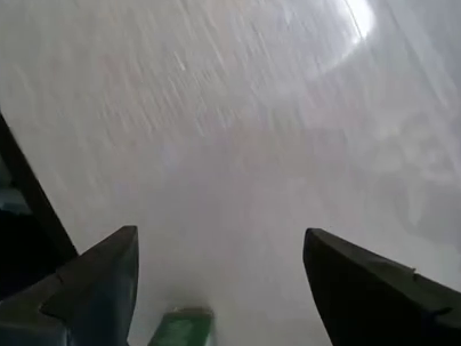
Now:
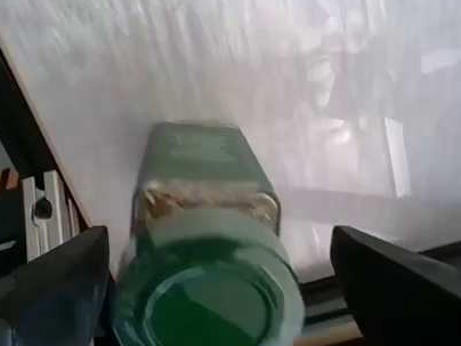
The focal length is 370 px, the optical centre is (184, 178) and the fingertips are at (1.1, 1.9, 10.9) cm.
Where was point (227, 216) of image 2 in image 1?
out of view
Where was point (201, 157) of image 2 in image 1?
[170, 345]
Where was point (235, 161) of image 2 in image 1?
out of view
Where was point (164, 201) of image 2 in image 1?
out of view
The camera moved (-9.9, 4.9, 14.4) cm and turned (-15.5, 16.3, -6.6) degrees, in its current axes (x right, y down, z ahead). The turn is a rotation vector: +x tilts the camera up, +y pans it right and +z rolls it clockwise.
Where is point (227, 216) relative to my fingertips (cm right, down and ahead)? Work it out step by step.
Match in image 1: out of view, so can't triangulate
Estimated depth: about 9.0 cm
Right of the camera = (x - centre x) * depth / focal length = (227 - 184) * 9.0 / 370 = 1.0 cm
Down from the camera = (y - centre y) * depth / focal length = (216 - 178) * 9.0 / 370 = 0.9 cm
Offset = (right, down, depth) - fingertips = (1.0, 0.9, 9.0) - (1.1, 1.9, 10.9) = (-0.1, -1.0, -1.9) cm
Between the fingers? maybe
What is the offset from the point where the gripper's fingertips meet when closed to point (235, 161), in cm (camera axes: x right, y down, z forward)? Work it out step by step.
Match in image 1: out of view, so can't triangulate
Estimated depth: about 12.8 cm
Right of the camera = (x - centre x) * depth / focal length = (235 - 184) * 12.8 / 370 = 1.8 cm
Down from the camera = (y - centre y) * depth / focal length = (161 - 178) * 12.8 / 370 = -0.6 cm
Offset = (right, down, depth) - fingertips = (1.8, -0.6, 12.8) - (1.1, 1.9, 10.9) = (0.7, -2.5, 1.9) cm
Between the fingers? no
